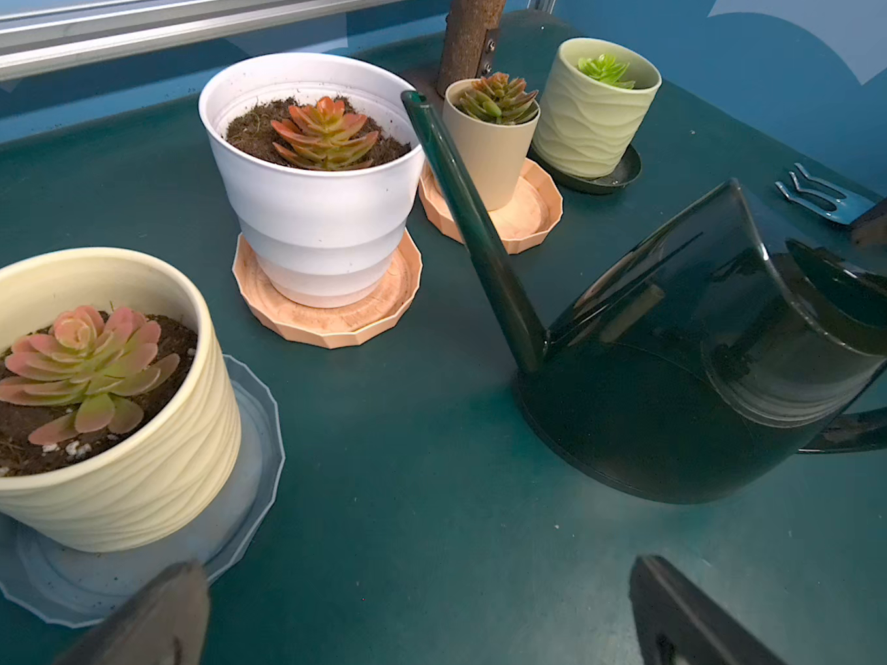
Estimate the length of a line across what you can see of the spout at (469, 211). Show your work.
Physical span ≈ 15.4 cm
Endpoints: (416, 92), (539, 366)
Span in pixels = √((539 − 416)² + (366 − 92)²) = 300 px
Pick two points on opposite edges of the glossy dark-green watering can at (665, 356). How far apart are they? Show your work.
Physical span ≈ 16.4 cm
Endpoints: (628, 491), (711, 192)
Span in pixels = √((711 − 628)² + (491 − 192)²) = 310 px
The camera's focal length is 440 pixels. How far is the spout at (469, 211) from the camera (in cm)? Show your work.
Distance from the camera = focal length × physical span / span in pixels = 440 × 15.4 / 300 = 22.6 cm
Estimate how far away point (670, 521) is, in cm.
27.0
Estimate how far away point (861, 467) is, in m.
0.314
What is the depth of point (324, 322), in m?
0.301
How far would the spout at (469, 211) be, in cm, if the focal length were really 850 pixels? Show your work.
Distance from the camera = focal length × physical span / span in pixels = 850 × 15.4 / 300 = 43.6 cm
